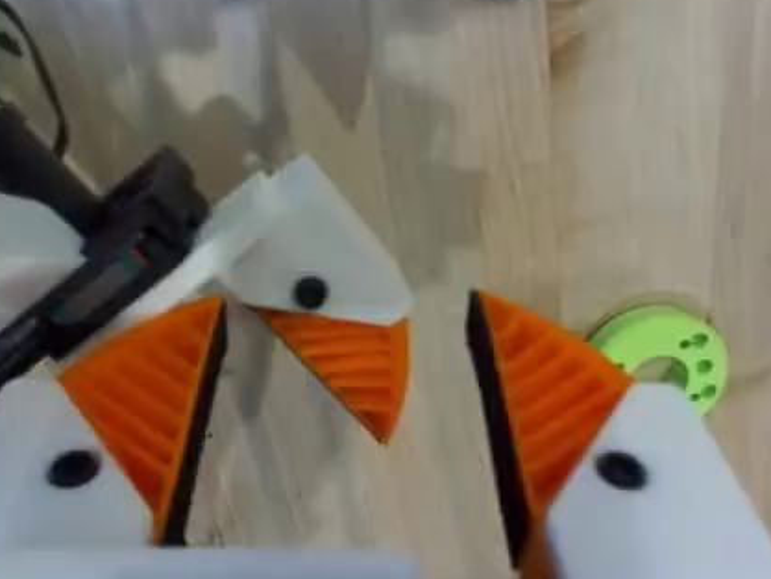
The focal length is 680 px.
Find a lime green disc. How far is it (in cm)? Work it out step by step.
Location: (653, 333)
Edges: (614, 317), (725, 380)
Span in pixels = √((725 − 614)² + (380 − 317)²) = 128 px
Actual span ≈ 8.1 cm
Depth = focal length × actual span ÷ span in pixels = 680 × 8.1 ÷ 128 = 43.0 cm
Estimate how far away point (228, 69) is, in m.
0.339
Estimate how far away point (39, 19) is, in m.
0.326
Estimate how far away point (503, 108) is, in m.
0.355
